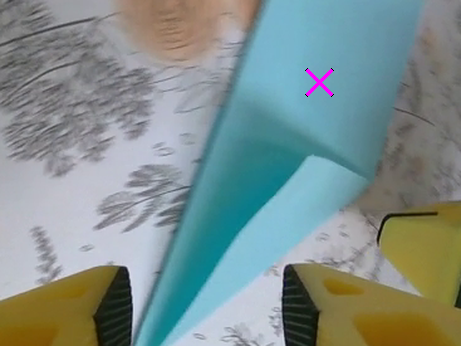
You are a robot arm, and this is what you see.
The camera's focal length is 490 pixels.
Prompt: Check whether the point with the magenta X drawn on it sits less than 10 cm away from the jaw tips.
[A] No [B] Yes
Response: [A]

